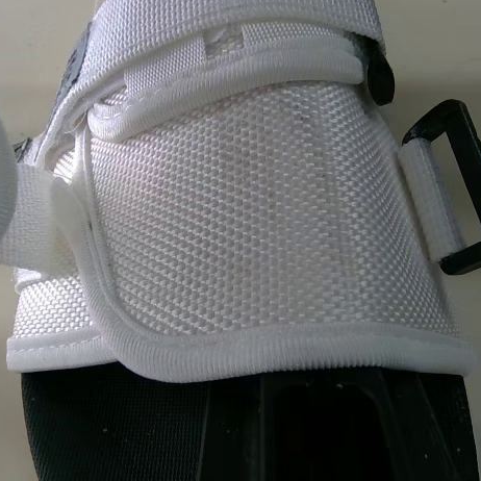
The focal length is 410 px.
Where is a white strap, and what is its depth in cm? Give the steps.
Pixel: (430, 197)
Opposite edges: (411, 141), (449, 254)
Apparent size = √((449 − 411)² + (254 − 141)²) = 119 px
Actual size ≈ 2.8 cm
Distance = focal length × actual size / apparent size = 410 × 2.8 / 119 = 9.6 cm
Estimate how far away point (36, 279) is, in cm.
8.4
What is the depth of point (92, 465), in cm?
7.2
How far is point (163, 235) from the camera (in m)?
0.070
